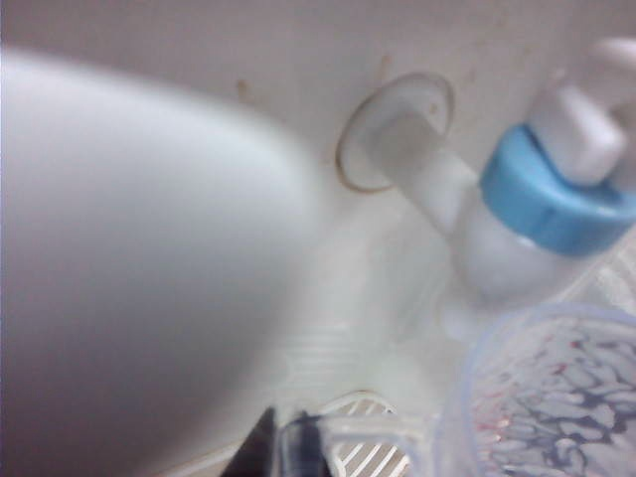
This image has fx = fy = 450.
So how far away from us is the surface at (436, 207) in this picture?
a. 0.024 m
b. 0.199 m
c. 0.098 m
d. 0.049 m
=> c
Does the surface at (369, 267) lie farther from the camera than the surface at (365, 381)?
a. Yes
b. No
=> b
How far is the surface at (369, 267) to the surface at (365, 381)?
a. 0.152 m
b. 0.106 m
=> b
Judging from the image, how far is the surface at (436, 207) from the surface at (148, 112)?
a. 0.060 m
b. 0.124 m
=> a
